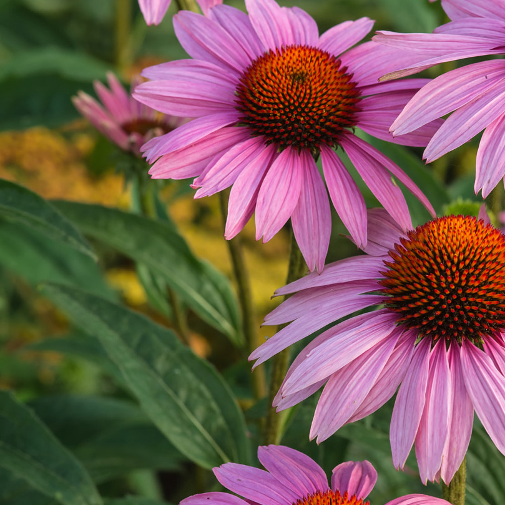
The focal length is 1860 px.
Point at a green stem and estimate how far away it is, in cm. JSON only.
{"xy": [281, 355], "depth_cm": 47.1}
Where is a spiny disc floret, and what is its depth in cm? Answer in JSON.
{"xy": [454, 279], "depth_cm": 41.3}
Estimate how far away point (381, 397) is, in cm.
41.0
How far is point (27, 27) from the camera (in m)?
0.86
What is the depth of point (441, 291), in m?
0.41
